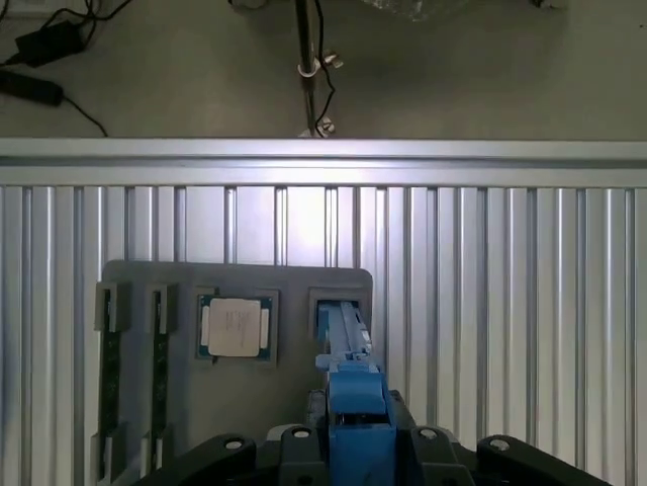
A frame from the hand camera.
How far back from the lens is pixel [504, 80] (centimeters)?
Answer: 115.8 centimeters
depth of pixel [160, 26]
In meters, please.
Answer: 1.152 meters
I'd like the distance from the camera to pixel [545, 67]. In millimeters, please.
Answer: 1164 millimeters
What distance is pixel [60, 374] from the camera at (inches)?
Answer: 12.1 inches
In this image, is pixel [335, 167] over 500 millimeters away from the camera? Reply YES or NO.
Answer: NO
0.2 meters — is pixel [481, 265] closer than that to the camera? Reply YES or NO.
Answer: NO
